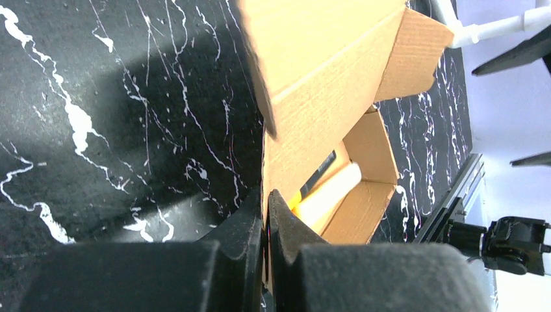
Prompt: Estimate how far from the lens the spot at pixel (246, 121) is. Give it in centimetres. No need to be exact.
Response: The spot at pixel (246, 121) sits about 24 centimetres away.

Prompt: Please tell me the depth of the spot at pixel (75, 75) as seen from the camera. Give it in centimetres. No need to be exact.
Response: It's 16 centimetres away.

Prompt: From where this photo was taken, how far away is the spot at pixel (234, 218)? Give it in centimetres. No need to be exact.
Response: The spot at pixel (234, 218) sits about 10 centimetres away.

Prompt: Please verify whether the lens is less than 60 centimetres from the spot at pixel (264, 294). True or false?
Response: True

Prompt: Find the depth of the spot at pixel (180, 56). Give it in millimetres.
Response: Roughly 199 millimetres.

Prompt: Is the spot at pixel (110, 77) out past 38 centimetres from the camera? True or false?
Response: False

